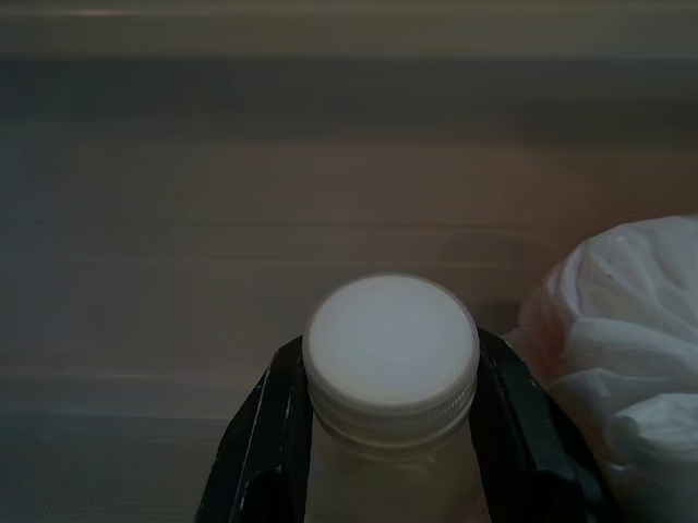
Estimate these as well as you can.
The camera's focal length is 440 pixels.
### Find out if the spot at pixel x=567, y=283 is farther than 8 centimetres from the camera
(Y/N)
Y

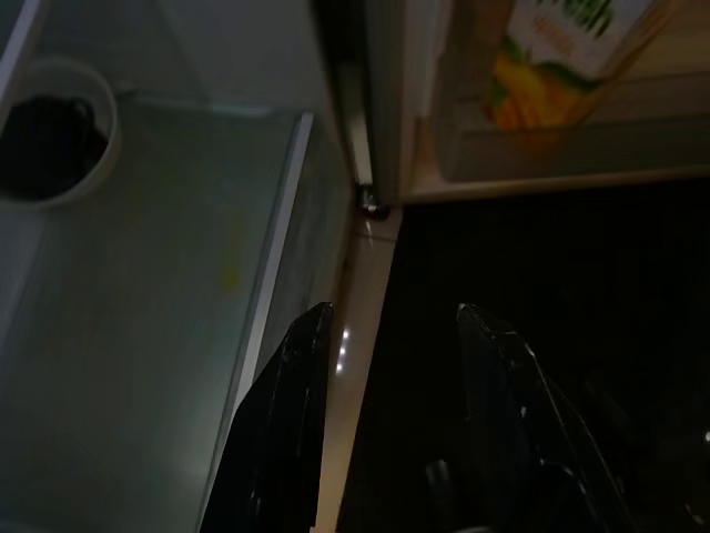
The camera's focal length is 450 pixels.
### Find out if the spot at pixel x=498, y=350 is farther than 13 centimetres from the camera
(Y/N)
N

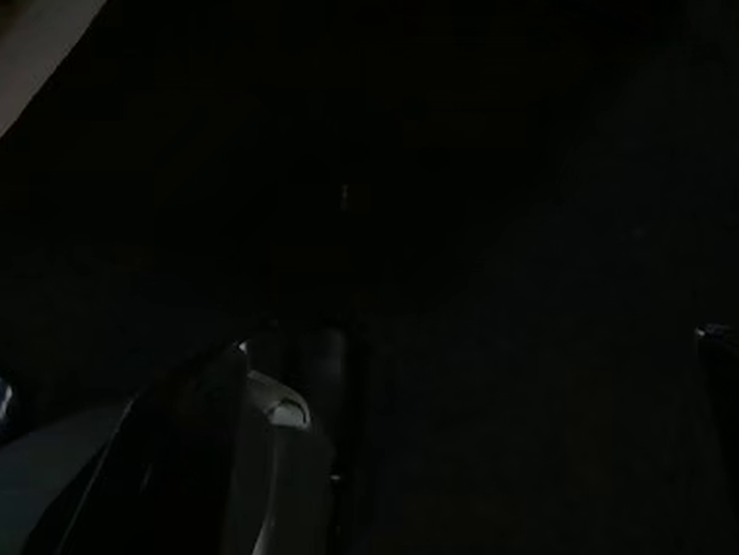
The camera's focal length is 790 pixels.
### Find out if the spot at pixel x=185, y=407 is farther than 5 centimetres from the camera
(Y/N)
Y

